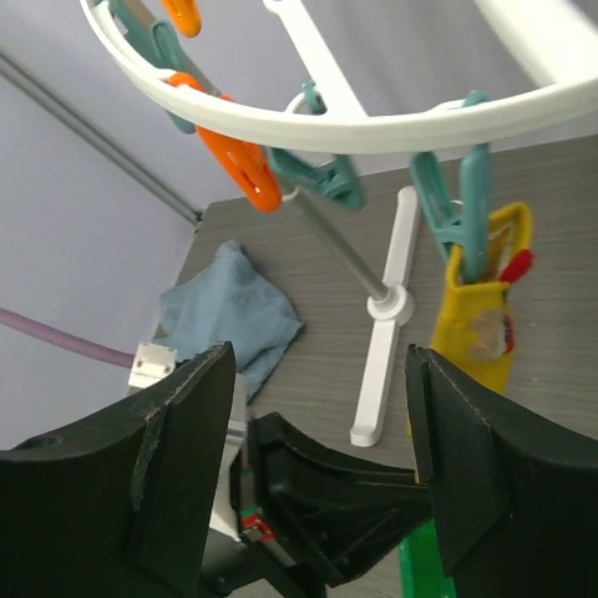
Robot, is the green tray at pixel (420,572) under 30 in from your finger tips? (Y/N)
Y
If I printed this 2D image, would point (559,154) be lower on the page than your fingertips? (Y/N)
N
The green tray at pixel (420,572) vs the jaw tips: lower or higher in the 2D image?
lower
